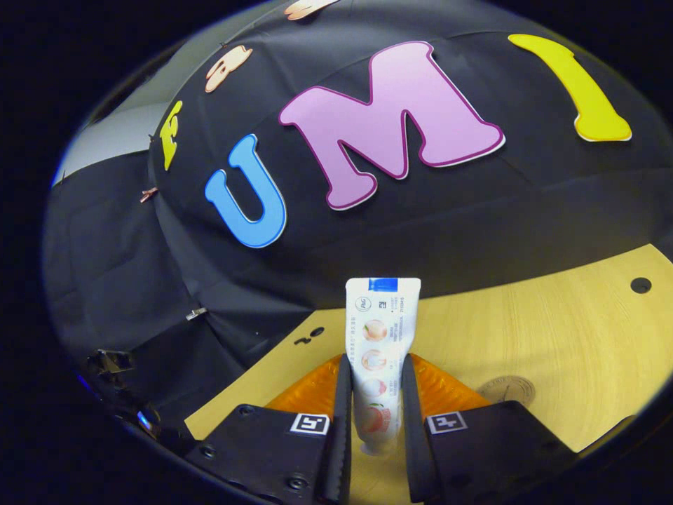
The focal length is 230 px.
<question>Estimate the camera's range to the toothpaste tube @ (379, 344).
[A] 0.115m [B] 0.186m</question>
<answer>[A] 0.115m</answer>
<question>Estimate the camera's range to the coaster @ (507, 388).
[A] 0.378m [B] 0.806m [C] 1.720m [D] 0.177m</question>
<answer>[D] 0.177m</answer>
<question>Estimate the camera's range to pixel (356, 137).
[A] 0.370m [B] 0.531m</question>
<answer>[A] 0.370m</answer>
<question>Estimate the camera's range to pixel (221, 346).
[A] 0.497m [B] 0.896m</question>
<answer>[B] 0.896m</answer>
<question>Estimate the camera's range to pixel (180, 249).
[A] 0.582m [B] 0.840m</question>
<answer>[B] 0.840m</answer>
